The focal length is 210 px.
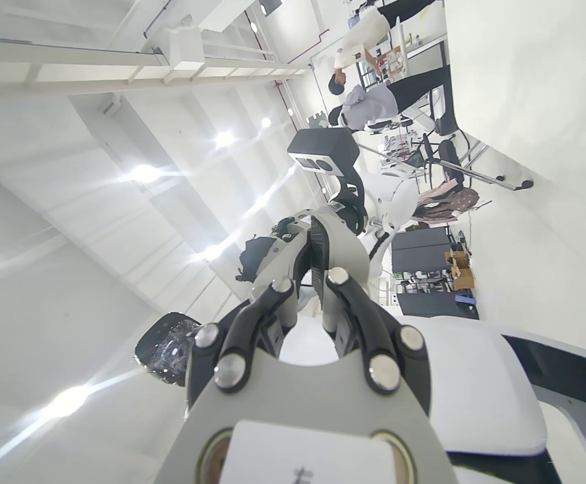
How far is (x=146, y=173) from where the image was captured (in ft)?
12.497

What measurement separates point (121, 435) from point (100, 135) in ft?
15.410

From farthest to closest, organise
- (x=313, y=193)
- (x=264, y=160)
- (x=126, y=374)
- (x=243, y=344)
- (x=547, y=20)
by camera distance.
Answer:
1. (x=313, y=193)
2. (x=264, y=160)
3. (x=126, y=374)
4. (x=547, y=20)
5. (x=243, y=344)

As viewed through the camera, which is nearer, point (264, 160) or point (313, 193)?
point (264, 160)

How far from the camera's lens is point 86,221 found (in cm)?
316.8

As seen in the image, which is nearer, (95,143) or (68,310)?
(68,310)

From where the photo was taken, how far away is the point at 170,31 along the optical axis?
369.4 centimetres

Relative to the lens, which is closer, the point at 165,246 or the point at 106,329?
the point at 106,329

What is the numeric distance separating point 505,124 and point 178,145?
5.119 meters

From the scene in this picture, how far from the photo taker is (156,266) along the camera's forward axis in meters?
3.811

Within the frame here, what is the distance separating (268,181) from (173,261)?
320.1 centimetres

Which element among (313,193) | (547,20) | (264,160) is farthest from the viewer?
(313,193)

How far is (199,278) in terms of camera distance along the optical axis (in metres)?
4.385

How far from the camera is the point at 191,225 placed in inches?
172.71

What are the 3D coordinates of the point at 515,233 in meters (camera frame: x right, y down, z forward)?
(1.952, 0.063, 1.948)

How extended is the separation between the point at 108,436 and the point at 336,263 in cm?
493.9

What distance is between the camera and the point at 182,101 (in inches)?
168.82

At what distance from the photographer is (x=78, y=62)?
2667mm

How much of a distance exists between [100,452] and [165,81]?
602.8cm

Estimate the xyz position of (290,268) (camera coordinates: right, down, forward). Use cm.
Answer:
(-1.0, 2.0, 9.8)

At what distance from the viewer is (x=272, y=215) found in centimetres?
610.6

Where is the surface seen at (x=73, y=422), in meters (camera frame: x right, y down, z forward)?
(-3.091, 2.557, 2.606)

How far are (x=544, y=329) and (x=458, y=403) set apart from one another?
2452 mm
